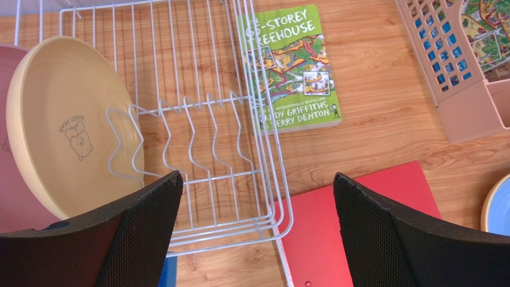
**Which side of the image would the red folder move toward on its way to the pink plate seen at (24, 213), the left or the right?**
left

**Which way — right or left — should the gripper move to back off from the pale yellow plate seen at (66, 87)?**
right

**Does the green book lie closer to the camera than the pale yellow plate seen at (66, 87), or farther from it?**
farther

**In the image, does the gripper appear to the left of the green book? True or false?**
true

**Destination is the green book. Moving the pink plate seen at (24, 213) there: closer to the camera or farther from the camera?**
farther

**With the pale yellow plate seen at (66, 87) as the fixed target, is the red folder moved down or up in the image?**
up

